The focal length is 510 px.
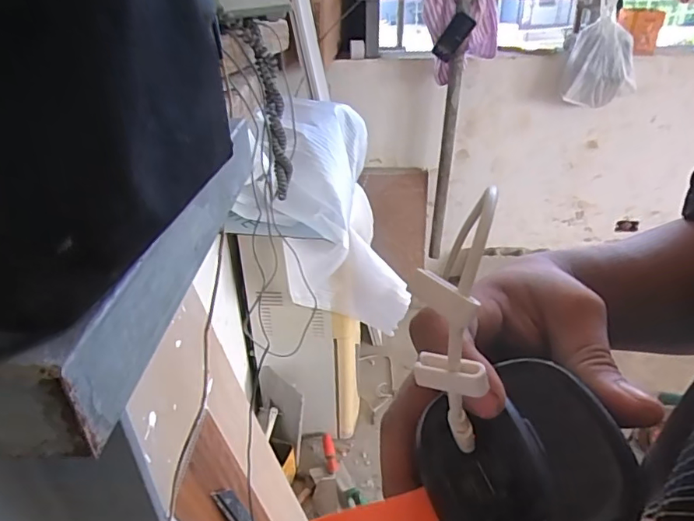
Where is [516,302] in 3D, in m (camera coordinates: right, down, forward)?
(0.081, 0.020, 0.243)

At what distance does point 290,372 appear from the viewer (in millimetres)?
1448

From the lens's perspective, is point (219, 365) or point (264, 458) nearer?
point (219, 365)

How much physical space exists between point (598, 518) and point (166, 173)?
22.8 centimetres

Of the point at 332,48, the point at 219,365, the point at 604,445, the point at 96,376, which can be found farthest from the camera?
the point at 332,48

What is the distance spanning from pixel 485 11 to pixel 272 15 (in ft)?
4.140

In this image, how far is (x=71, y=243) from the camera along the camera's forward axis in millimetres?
195

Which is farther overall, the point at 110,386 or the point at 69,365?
the point at 110,386

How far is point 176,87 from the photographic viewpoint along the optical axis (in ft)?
0.875

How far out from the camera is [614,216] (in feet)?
7.071

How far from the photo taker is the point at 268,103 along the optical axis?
2.369ft

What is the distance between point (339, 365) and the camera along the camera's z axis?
152.9cm

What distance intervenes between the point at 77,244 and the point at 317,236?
96.1 cm

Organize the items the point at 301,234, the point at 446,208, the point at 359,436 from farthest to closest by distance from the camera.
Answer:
the point at 446,208, the point at 359,436, the point at 301,234

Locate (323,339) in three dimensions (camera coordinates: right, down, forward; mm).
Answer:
(-67, 223, 1446)

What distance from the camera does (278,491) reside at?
126.5 centimetres

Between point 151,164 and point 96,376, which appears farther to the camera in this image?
point 151,164

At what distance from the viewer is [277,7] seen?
68.4 centimetres

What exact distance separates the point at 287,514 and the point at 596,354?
124.4cm

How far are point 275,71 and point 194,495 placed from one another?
68.5 cm

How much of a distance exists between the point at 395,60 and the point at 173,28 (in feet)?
5.850

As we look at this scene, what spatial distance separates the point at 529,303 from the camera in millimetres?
244

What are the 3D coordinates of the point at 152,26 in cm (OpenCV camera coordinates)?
(-9.7, -11.7, 25.9)
